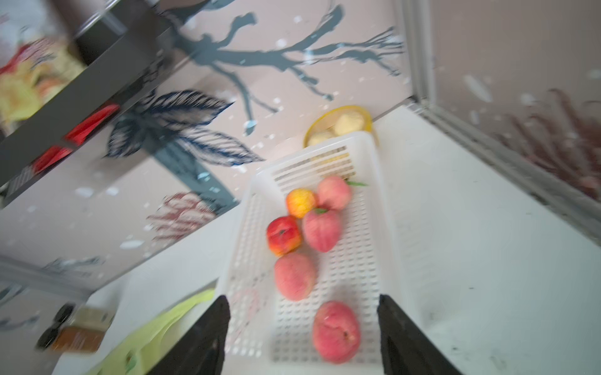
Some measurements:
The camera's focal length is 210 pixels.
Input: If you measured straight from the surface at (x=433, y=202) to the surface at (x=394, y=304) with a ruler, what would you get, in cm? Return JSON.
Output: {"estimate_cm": 31.7}
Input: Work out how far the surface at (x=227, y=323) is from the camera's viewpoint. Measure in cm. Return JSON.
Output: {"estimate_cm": 9.6}
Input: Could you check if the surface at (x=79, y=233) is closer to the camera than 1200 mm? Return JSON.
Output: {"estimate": true}
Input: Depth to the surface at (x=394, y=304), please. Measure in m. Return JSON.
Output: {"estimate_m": 0.083}
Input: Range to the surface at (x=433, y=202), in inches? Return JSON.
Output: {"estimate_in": 13.6}
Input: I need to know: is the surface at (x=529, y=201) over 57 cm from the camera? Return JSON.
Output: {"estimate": false}
